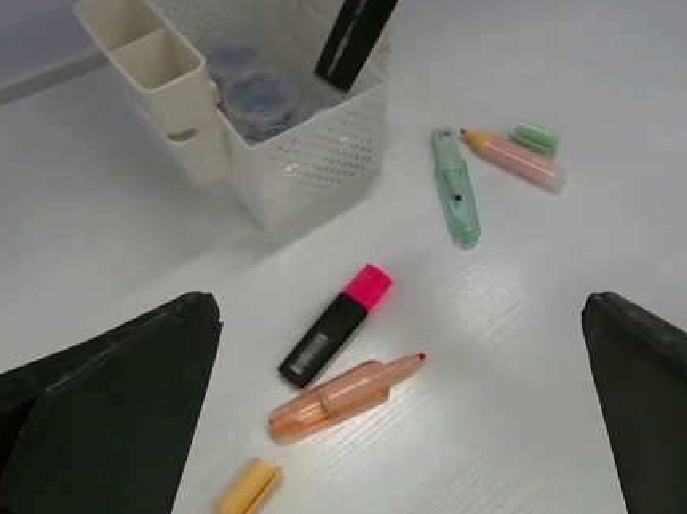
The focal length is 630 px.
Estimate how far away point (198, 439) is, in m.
0.407
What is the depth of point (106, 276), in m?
0.464
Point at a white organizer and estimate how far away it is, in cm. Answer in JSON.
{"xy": [152, 27], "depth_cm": 43.9}
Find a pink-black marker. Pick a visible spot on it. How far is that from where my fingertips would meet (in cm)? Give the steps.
Where the fingertips would meet: at (396, 304), depth ≈ 14.9 cm
Pink-black marker: at (341, 321), depth ≈ 44.9 cm
Ahead = object depth - fingertip depth = 44.9 - 14.9 = 30.0 cm
Right of the fingertips ≈ -5.2 cm
Down from the fingertips ≈ 4.5 cm
Straight-line distance = sqrt(ahead^2 + right^2 + down^2) = sqrt(30.0^2 + (-5.2)^2 + 4.5^2) = 30.8 cm
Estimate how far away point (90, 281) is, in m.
0.461
